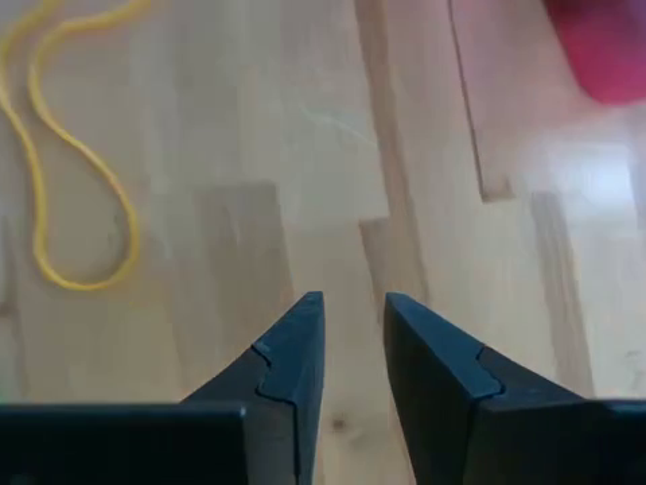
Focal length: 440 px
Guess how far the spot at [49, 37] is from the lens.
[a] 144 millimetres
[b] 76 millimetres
a
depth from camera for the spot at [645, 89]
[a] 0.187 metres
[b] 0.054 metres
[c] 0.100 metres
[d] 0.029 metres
a
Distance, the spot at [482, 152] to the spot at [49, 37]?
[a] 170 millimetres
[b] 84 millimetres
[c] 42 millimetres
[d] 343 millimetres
a
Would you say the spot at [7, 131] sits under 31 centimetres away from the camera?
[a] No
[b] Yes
b
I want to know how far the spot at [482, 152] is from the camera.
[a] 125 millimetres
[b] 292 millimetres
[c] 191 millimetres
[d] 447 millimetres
c
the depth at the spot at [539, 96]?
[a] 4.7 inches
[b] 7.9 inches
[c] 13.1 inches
b
